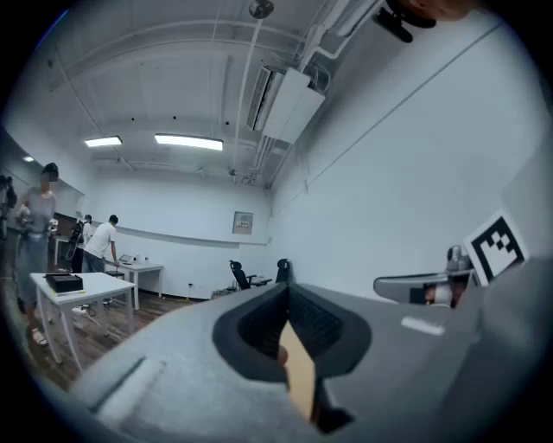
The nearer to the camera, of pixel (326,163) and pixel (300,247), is pixel (326,163).
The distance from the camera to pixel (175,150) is 7.2 ft.
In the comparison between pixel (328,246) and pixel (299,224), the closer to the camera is pixel (328,246).
